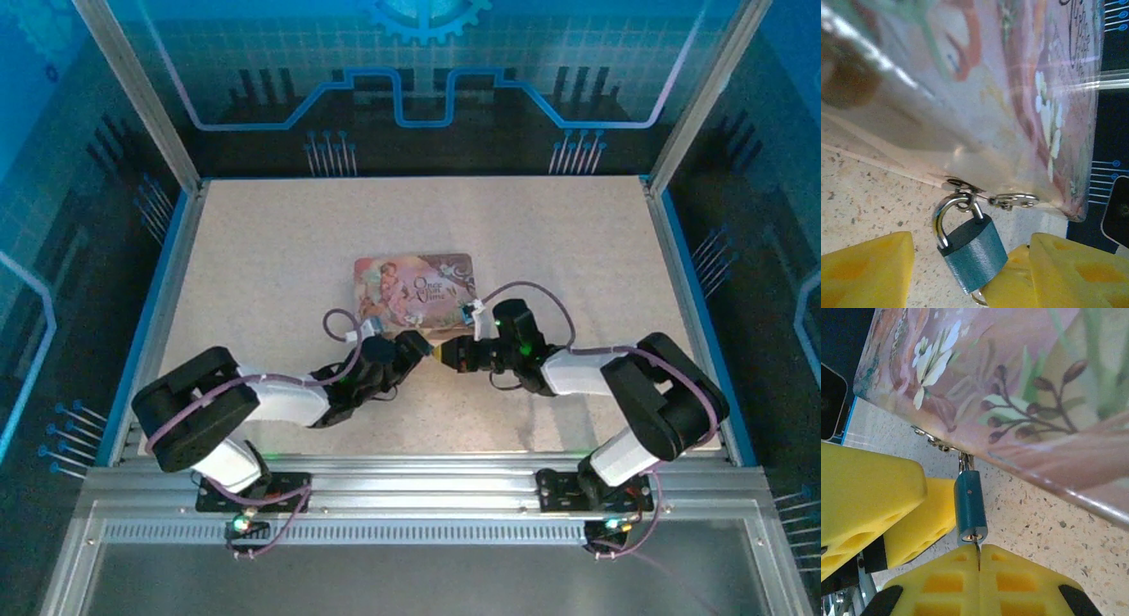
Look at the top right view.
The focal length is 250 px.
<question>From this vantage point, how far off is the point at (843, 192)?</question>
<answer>~111 mm.</answer>
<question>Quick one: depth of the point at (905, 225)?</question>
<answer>~146 mm.</answer>
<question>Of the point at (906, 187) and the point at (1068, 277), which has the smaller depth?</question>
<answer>The point at (1068, 277).</answer>
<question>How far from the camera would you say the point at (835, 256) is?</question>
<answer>~69 mm.</answer>
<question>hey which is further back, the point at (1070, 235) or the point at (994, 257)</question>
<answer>The point at (1070, 235).</answer>
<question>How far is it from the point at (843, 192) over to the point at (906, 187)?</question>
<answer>~39 mm.</answer>
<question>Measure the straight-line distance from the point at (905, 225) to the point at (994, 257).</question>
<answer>~62 mm.</answer>
